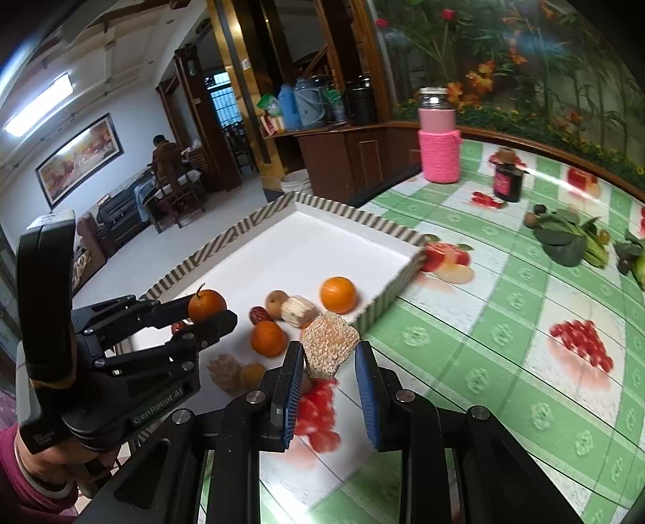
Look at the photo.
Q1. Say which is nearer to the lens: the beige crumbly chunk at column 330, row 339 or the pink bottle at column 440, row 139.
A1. Looks like the beige crumbly chunk.

